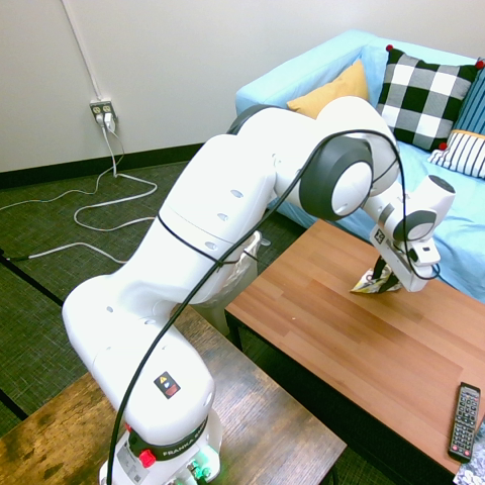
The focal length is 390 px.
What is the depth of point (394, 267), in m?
0.975
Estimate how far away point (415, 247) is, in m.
0.895
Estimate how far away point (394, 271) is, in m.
0.987
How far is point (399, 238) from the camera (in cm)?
81.8
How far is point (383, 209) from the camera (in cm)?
82.1
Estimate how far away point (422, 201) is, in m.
0.807
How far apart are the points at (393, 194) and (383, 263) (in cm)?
25.6
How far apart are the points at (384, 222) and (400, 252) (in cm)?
15.2
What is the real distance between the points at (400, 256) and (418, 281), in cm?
7.9
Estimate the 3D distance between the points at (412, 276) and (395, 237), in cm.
15.0
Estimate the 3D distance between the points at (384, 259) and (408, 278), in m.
0.102
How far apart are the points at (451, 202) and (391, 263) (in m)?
0.217
